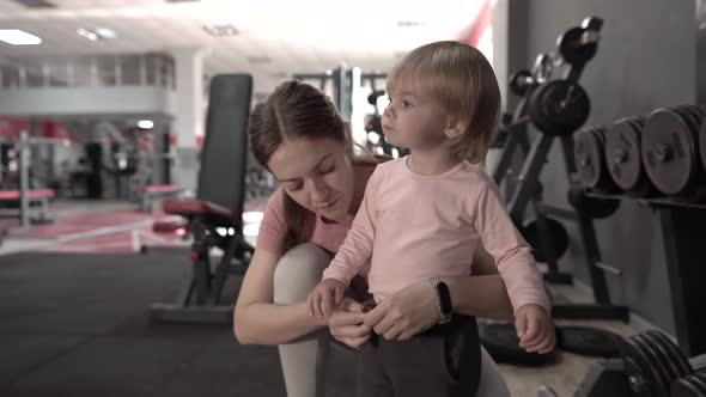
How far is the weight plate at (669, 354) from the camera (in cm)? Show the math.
Opposite edges: (657, 329), (681, 377)
True size ≈ 9.8 cm
Apparent size = √((681 - 657)² + (377 - 329)²) = 54 px
Focal length ≈ 530 px
Distance = focal length · true size / apparent size = 530 · 9.8 / 54 = 96.2 cm
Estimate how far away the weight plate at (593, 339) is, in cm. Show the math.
Opposite edges: (556, 337), (622, 345)
True size ≈ 22.8 cm
Apparent size = √((622 - 556)² + (345 - 337)²) = 66 px
Distance = focal length · true size / apparent size = 530 · 22.8 / 66 = 183.1 cm
